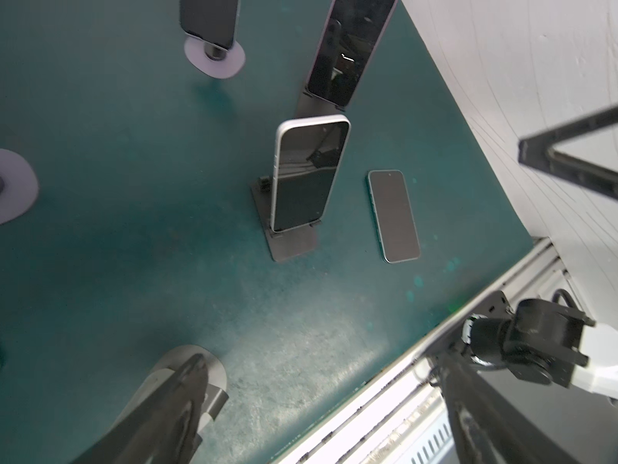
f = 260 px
how far away is the spot at pixel (x=343, y=34) from the camera in this shot
[cm] Just the number. 33.0
How far into the scene is the spot at pixel (x=198, y=255), counting from the camera (cm)? Just the number. 33.6
how far away is the spot at pixel (x=464, y=211) from the camera in this shot
[cm] Just the number. 48.4
Given the spot at pixel (x=211, y=171) and the spot at pixel (x=551, y=161), return the one farther from the camera. spot at pixel (x=211, y=171)
What is the depth value of the spot at pixel (x=83, y=98) (cm)? Just the number. 33.9
i need the depth for the spot at pixel (x=198, y=60)
[cm] Just the number. 39.5
Please estimate how far the spot at pixel (x=198, y=60) lies from the spot at pixel (x=211, y=171). [cm] Just the number. 16.9
